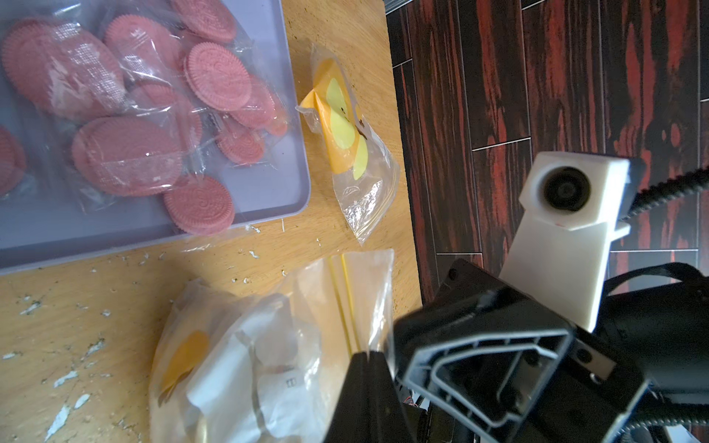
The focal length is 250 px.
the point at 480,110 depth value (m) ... 0.538
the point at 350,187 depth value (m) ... 0.313
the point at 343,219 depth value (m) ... 0.367
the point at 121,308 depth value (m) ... 0.157
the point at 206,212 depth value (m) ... 0.187
